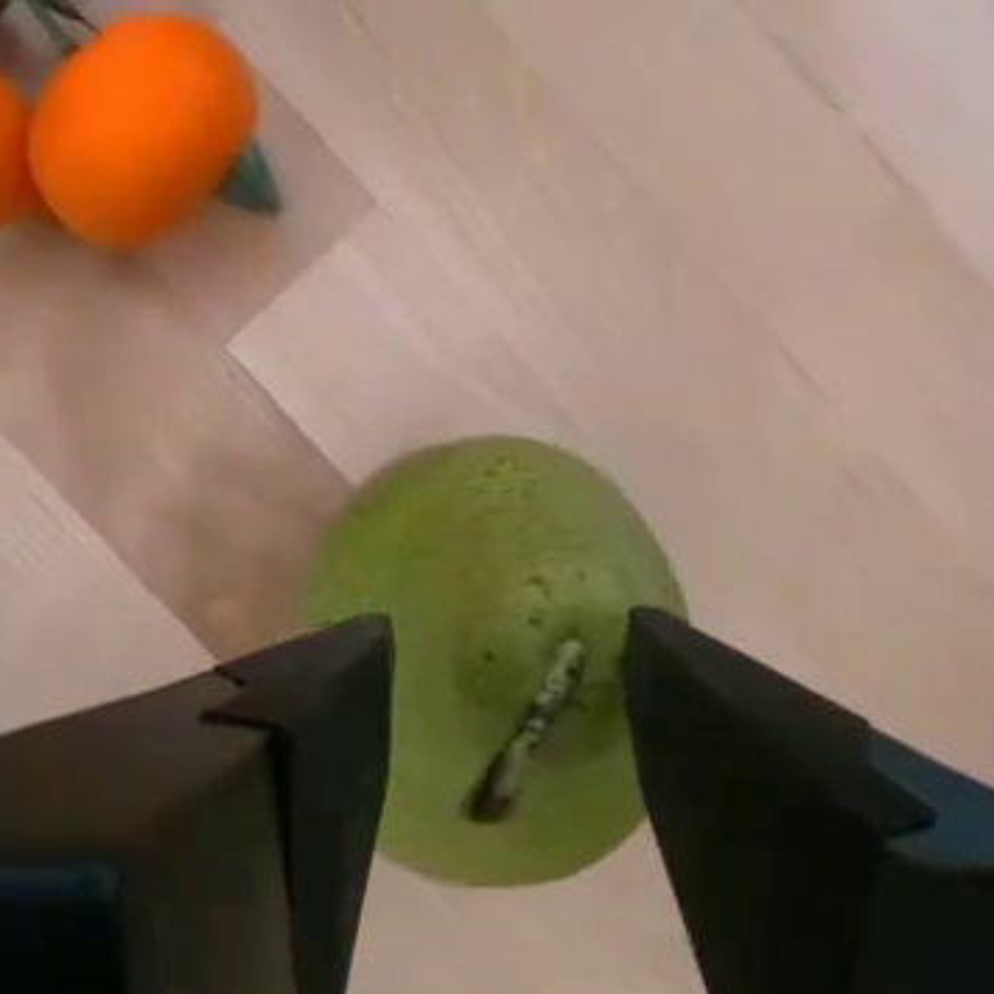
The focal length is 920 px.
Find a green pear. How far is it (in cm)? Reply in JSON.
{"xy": [488, 659], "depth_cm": 10.8}
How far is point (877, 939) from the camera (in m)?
0.06
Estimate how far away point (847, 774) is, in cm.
6.9
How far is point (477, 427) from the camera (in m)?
0.20
